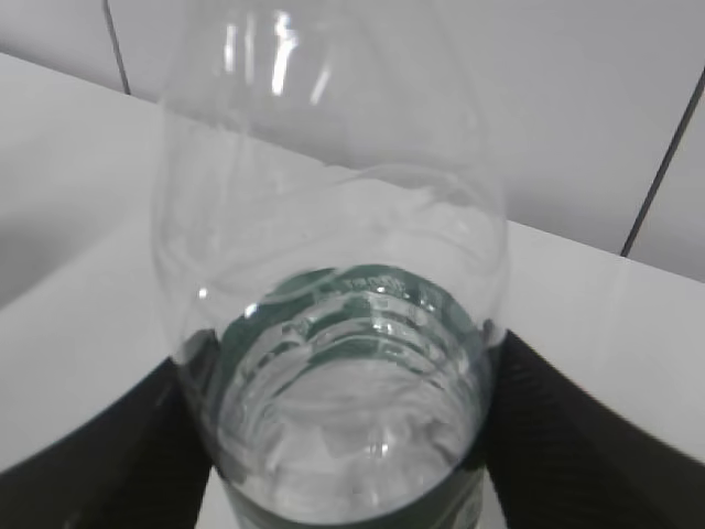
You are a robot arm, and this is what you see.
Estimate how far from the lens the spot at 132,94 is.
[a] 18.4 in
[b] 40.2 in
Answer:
[a]
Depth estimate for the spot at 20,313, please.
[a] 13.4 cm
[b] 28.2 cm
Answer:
[b]
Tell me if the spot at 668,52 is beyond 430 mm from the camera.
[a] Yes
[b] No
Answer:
[b]
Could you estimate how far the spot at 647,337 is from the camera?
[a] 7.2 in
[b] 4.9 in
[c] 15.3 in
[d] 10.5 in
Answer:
[d]
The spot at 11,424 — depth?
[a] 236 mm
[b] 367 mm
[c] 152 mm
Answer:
[a]
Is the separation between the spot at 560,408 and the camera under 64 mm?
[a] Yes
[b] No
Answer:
[b]
